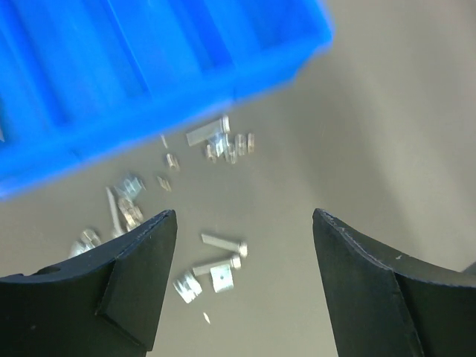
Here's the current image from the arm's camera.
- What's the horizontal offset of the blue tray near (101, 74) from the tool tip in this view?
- Left by 14.6 cm.
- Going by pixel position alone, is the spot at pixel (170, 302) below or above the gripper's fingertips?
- Below.
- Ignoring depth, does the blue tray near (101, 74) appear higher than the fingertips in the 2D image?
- Yes.
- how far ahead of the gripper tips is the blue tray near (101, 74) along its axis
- 18.8 cm.
